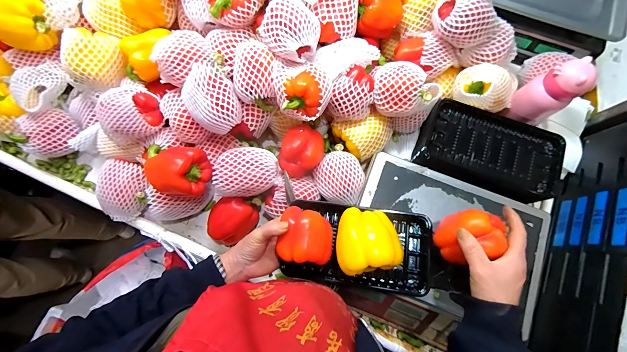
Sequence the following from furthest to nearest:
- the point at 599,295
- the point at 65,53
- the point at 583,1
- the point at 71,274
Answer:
the point at 71,274 > the point at 583,1 > the point at 65,53 > the point at 599,295

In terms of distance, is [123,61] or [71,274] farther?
[71,274]

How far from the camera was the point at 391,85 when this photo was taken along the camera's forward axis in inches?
19.25

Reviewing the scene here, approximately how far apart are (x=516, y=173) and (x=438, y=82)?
236 mm

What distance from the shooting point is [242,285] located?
1.143 ft

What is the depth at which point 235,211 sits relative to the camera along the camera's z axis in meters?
0.525

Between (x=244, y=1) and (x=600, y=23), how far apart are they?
0.734m

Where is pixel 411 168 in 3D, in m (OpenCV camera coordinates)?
(0.183, -0.014, 0.521)

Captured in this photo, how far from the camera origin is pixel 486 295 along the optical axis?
0.350 m

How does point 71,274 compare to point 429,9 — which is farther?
point 71,274

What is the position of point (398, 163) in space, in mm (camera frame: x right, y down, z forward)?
(159, -23, 524)

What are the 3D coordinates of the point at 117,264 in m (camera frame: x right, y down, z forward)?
(-0.421, 0.190, 0.600)

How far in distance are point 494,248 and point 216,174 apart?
0.444 m

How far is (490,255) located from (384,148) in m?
0.306

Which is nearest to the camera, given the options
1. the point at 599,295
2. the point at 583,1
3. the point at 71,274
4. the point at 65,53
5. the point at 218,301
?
the point at 218,301

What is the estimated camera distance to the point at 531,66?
629mm

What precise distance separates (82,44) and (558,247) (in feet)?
3.203

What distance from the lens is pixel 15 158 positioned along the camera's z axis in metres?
0.631

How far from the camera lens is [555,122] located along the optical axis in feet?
1.943

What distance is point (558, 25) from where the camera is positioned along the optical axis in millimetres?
607

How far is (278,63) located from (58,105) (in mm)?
551

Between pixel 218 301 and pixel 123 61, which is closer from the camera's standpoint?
pixel 218 301

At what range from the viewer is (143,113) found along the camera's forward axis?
510 mm
